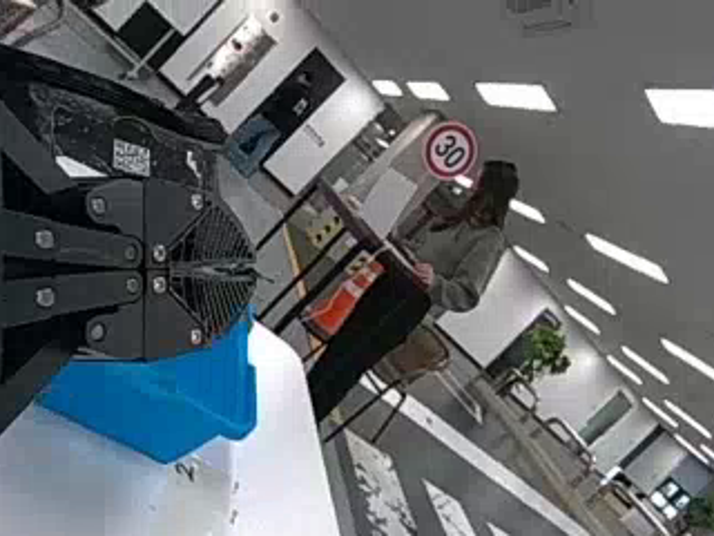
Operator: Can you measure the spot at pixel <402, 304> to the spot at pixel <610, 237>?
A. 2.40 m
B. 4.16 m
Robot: B. 4.16 m
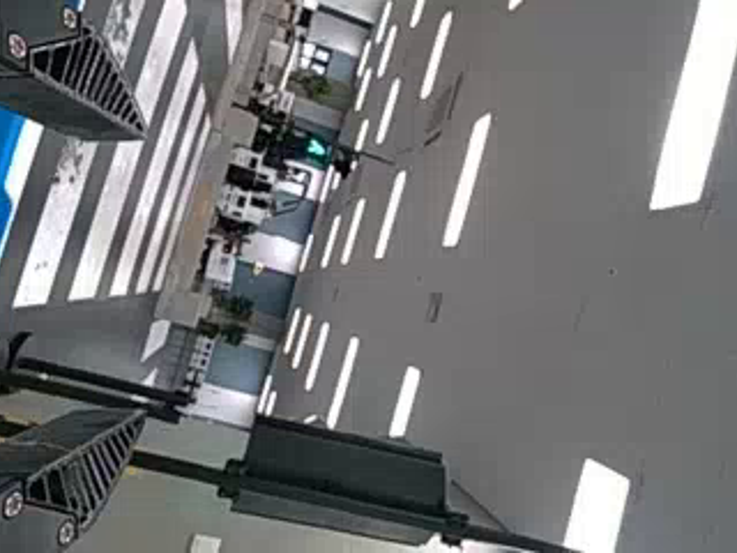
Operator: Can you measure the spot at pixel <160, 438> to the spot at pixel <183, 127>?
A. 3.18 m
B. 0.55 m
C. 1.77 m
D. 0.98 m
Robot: A. 3.18 m
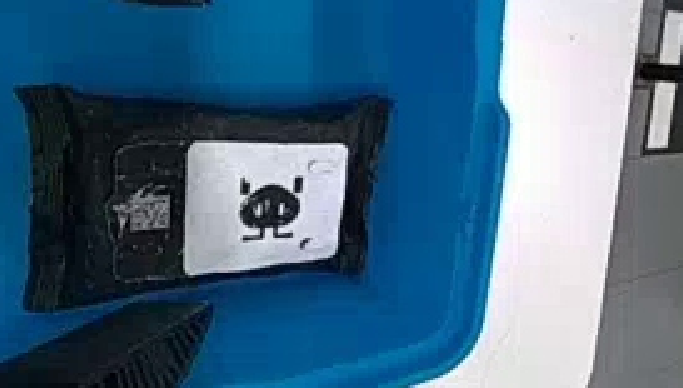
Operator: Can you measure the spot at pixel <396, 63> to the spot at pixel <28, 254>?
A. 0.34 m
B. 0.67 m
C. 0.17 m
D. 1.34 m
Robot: C. 0.17 m
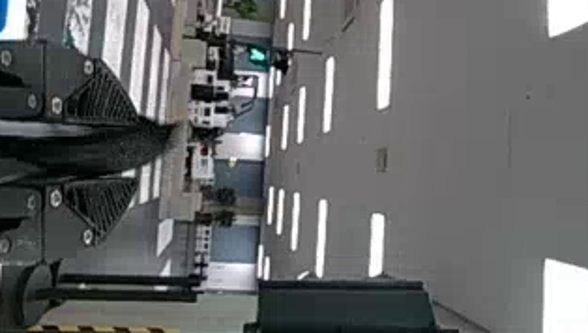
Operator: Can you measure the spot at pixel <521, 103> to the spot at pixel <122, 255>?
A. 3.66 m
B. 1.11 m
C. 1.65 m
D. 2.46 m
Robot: A. 3.66 m
